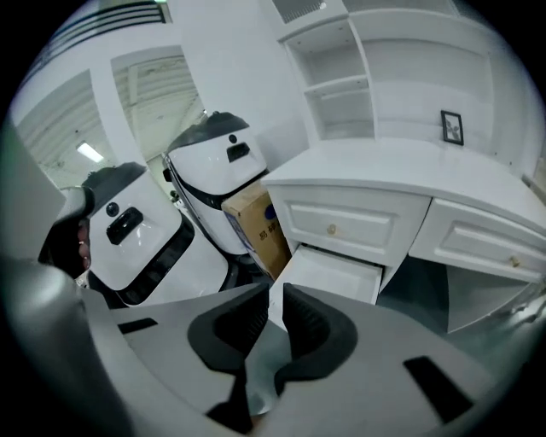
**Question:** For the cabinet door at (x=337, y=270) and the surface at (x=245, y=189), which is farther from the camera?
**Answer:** surface at (x=245, y=189)

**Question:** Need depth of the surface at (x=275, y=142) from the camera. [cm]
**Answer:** 96.3

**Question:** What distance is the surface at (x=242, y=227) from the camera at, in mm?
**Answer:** 505

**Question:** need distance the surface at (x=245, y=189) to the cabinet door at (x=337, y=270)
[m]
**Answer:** 0.537

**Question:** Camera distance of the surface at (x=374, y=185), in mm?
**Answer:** 204

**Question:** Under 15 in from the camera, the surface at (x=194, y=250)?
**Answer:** Nope.

